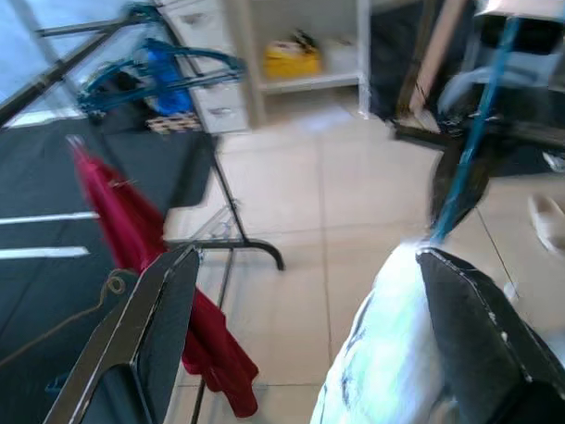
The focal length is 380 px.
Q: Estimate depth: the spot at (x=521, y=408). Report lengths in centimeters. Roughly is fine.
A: About 7 cm from the camera.
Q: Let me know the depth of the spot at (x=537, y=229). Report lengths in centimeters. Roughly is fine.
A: It's about 106 cm away.
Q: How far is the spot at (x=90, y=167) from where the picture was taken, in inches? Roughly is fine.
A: Estimated at 21 in.
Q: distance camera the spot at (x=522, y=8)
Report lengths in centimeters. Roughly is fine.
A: 20 cm.
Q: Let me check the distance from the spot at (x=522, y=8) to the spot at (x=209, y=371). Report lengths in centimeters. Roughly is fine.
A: Around 80 cm, point to point.
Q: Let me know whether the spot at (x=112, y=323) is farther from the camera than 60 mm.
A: yes
